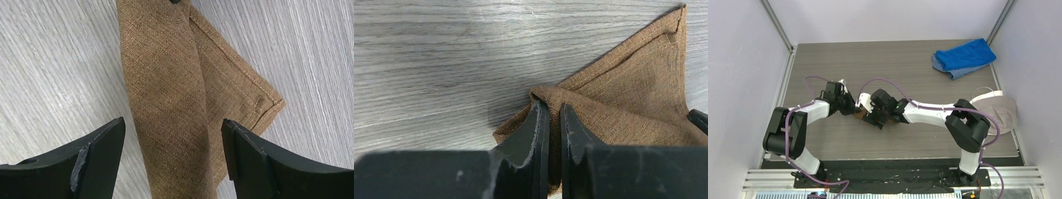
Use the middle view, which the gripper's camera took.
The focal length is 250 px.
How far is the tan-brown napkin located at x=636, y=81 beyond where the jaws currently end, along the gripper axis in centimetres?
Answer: Around 4.5 cm.
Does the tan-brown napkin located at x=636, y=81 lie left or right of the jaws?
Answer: Right.
